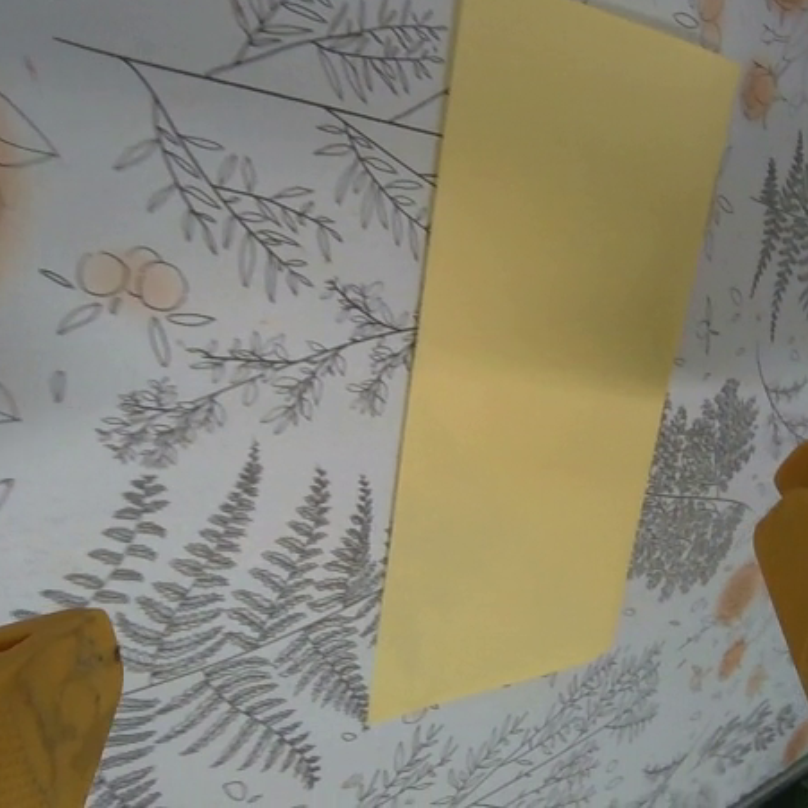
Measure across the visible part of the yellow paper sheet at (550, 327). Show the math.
Real size ≈ 20.1 cm
Edges: (491, 688), (603, 13)
Size in pixels = sqrt((603 - 491)^2 + (688 - 13)^2) = 684 px
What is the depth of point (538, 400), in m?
0.204
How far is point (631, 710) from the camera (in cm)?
28.6
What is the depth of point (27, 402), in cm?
12.5
